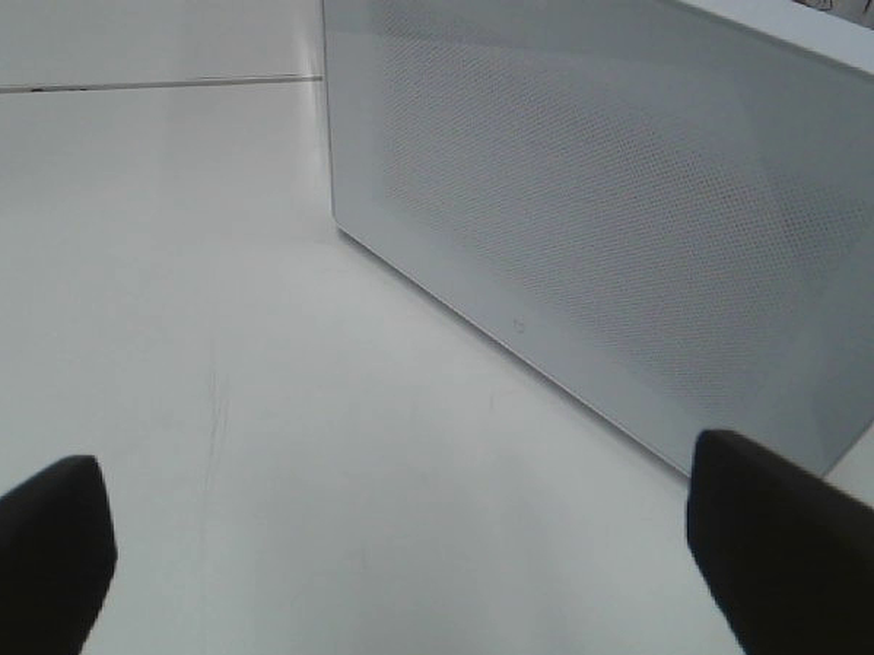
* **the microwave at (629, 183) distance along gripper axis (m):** 0.216
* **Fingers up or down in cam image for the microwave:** up
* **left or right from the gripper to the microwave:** right
